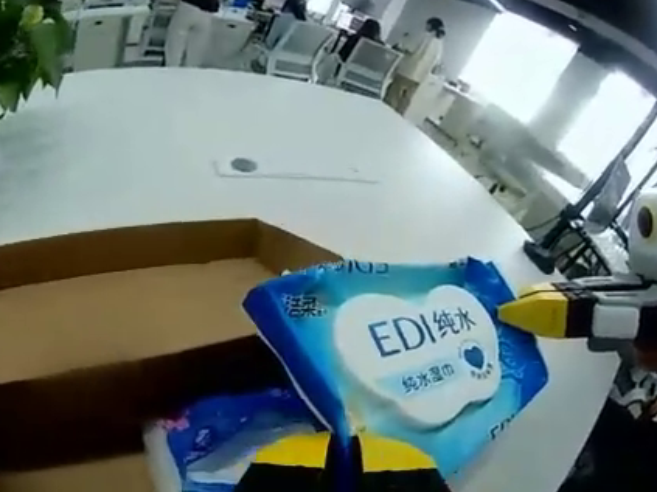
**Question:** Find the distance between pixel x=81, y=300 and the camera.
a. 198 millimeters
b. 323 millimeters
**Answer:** a.

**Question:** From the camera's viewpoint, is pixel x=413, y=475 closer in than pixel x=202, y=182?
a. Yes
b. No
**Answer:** a.

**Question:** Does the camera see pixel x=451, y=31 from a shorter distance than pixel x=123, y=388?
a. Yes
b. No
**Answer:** b.

